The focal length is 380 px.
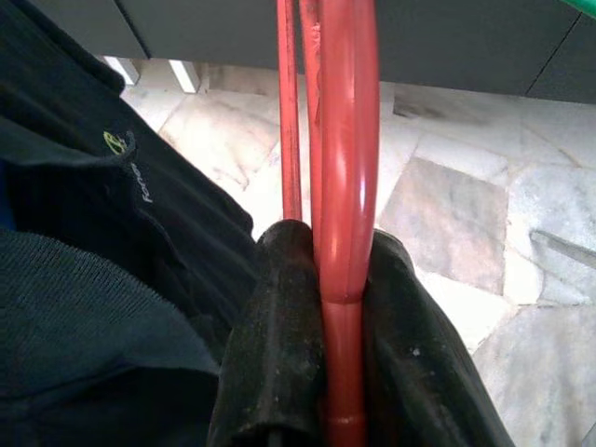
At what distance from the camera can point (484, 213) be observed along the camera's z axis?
835mm

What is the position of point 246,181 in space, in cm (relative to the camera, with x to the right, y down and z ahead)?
(-13.7, -10.9, 91.0)

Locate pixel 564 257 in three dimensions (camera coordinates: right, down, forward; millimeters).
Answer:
(551, 66, 785)

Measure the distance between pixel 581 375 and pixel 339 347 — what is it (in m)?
0.859

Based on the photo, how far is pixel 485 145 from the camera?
2.939 feet

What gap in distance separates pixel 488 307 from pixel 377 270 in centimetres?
79.6

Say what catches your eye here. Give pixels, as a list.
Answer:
- dark garment [85,280]

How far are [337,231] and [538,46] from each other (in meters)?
0.689

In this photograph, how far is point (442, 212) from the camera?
84.3cm

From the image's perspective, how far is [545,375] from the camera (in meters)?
0.705

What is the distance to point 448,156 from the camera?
2.930 ft

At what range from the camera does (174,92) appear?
1.024 m

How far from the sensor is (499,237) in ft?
2.666

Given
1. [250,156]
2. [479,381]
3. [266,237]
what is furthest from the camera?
[250,156]

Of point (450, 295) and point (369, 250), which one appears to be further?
point (450, 295)

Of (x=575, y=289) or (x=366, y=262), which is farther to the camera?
(x=575, y=289)

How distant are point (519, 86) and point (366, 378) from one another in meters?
0.751

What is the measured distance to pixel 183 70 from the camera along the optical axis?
95.3 centimetres
